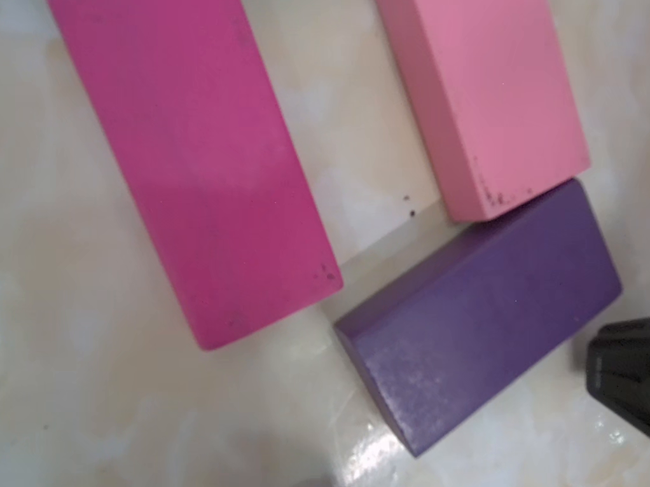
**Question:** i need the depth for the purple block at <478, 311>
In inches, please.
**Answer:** Roughly 3.5in from the viewpoint.

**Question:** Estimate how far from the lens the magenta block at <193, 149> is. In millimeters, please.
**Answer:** It's about 72mm away.

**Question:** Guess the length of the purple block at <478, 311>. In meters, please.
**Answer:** About 0.061m.

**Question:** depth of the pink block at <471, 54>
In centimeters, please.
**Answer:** 8.3cm, roughly.

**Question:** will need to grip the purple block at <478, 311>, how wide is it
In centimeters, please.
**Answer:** Around 3.1cm across.

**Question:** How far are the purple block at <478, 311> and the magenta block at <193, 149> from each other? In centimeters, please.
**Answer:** About 6.3cm.

